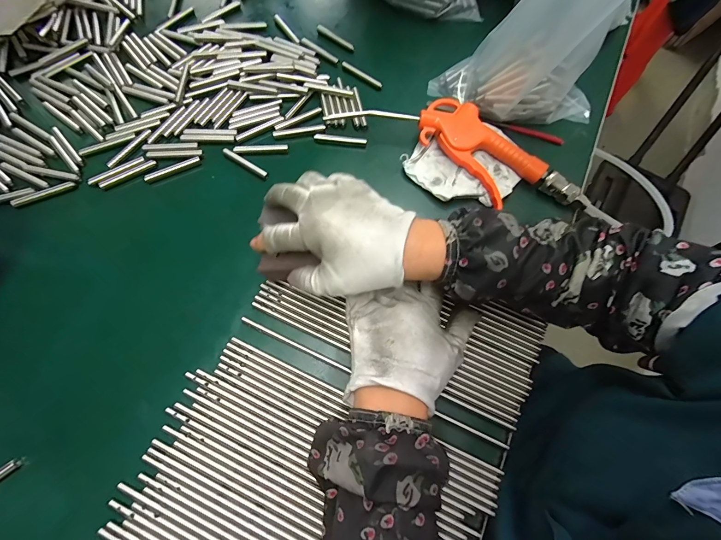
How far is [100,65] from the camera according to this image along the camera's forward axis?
39.4cm

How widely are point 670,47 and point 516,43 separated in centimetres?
192.9

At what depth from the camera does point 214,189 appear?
352 mm

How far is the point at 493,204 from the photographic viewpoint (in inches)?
13.51

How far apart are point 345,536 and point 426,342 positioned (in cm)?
13.5

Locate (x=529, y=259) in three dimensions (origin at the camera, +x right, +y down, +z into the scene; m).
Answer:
(0.127, -0.008, 0.249)

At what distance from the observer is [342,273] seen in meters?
0.246

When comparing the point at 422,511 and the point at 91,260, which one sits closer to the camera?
the point at 422,511

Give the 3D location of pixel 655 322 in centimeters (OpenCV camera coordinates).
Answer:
(19.7, 3.5, 22.1)

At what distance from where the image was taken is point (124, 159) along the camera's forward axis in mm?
353

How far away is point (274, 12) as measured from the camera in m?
0.442

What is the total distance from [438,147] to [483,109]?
0.067m

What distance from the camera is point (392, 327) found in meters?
0.270

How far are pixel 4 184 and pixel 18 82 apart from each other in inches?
5.48

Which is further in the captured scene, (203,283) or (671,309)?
(203,283)

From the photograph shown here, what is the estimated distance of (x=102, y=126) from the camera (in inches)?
14.45

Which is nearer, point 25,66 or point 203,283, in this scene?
point 203,283

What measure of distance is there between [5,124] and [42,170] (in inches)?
3.33

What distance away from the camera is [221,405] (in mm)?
279

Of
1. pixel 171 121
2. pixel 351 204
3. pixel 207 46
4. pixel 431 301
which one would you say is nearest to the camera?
pixel 351 204

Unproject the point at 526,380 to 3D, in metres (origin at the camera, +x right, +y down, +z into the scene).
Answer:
(0.145, 0.097, 0.290)

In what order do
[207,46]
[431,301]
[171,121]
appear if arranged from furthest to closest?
[207,46] → [171,121] → [431,301]

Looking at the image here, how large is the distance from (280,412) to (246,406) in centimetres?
3.0
